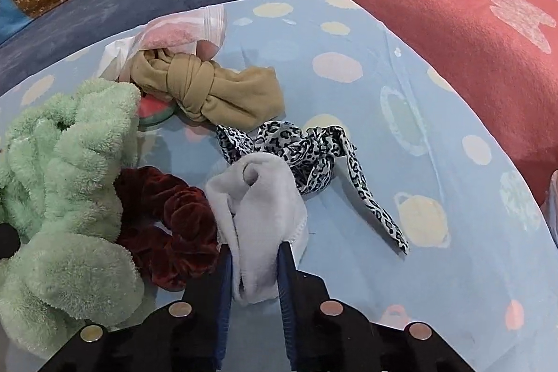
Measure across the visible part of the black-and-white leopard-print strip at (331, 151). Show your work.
Physical size ≈ 4.2 cm
Endpoints: (309, 194), (343, 128)
Size in the image = √((343 - 309)² + (194 - 128)²) = 74 px
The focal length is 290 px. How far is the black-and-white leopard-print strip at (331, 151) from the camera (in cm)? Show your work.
Depth = focal length · physical size / size in the image = 290 · 4.2 / 74 = 16.5 cm
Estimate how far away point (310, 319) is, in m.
0.077
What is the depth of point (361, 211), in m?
0.166
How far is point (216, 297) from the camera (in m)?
0.086
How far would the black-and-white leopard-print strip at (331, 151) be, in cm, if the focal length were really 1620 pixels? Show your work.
Depth = focal length · physical size / size in the image = 1620 · 4.2 / 74 = 91.9 cm
